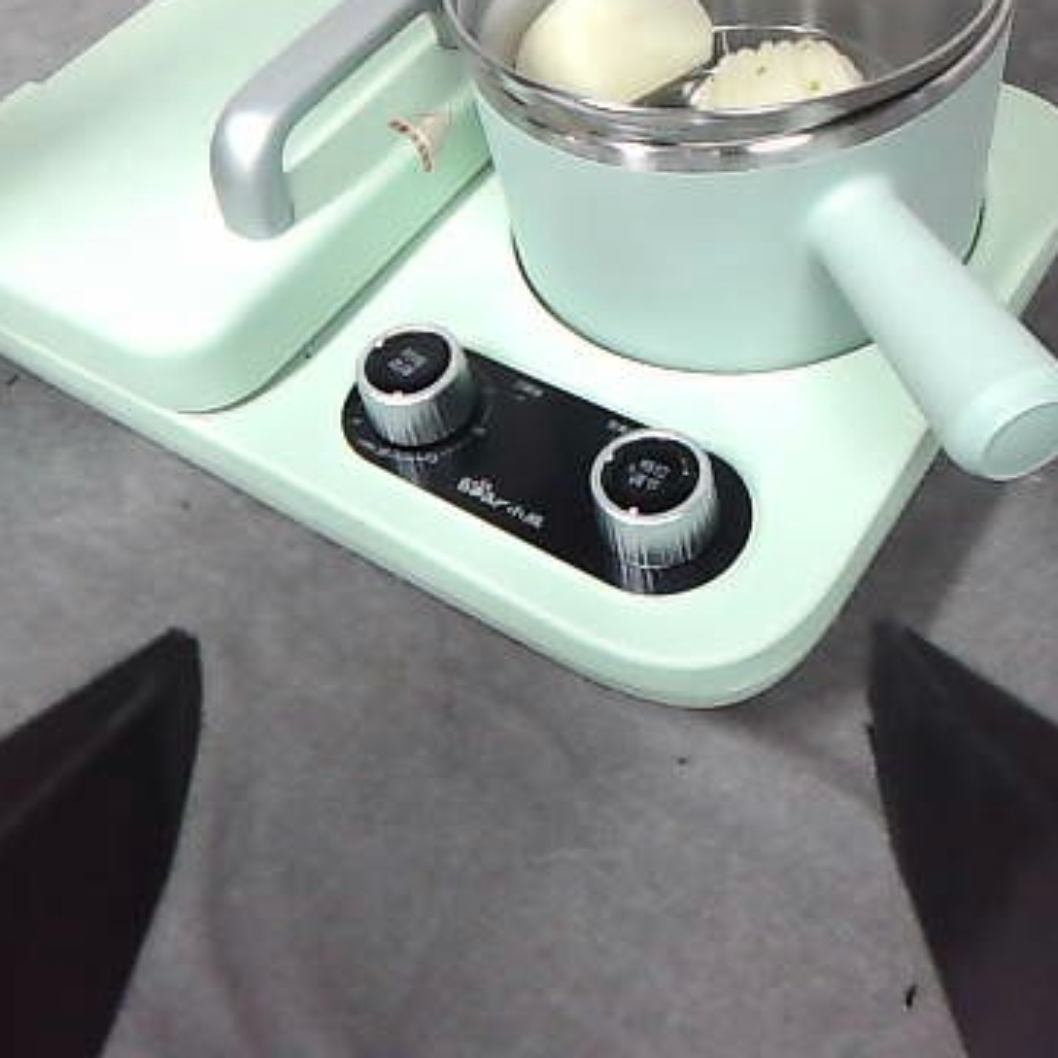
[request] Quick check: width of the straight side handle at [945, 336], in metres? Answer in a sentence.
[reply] To grasp the straight side handle at [945, 336], the gripper must open about 0.028m.
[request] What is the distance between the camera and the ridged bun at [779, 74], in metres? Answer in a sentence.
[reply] Measured from the camera, the ridged bun at [779, 74] is 0.386m away.
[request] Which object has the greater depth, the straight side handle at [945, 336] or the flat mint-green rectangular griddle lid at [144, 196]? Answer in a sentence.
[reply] When the straight side handle at [945, 336] and the flat mint-green rectangular griddle lid at [144, 196] are compared by camera distance, the farther is the flat mint-green rectangular griddle lid.
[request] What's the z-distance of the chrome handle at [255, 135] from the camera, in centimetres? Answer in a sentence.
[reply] The depth of the chrome handle at [255, 135] is 40.2cm.
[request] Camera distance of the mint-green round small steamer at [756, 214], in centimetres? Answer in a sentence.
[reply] The depth of the mint-green round small steamer at [756, 214] is 34.5cm.
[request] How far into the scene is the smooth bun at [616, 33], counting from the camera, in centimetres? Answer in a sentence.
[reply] Relative to the camera, the smooth bun at [616, 33] sits at a depth of 40.1cm.
